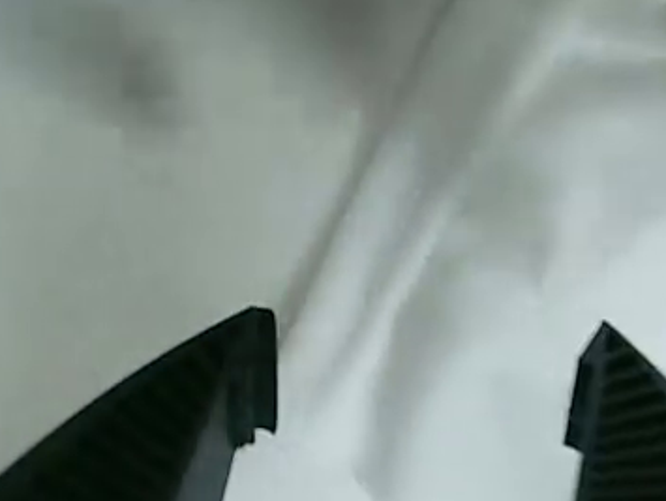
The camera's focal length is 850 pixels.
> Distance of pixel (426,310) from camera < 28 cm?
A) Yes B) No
A)
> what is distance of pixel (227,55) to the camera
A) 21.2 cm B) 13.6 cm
B)
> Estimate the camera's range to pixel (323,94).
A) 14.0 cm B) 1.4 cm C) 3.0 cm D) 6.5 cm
A)
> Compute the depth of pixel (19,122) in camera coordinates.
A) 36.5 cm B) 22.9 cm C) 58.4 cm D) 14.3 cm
D)
